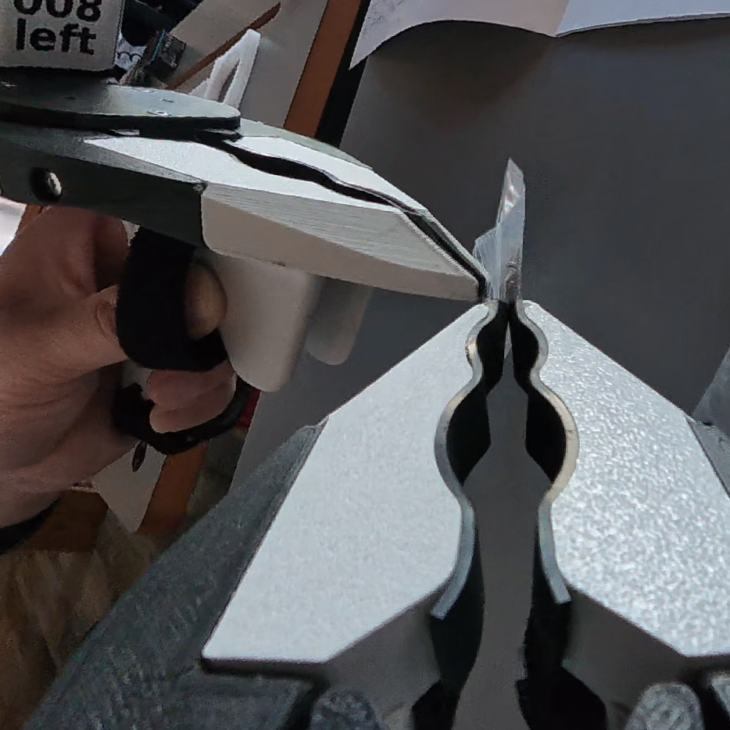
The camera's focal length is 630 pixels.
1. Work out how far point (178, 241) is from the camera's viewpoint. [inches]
7.0 inches
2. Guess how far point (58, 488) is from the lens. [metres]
0.254 metres
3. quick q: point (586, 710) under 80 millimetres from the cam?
no
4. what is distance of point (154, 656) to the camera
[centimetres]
7.2 centimetres
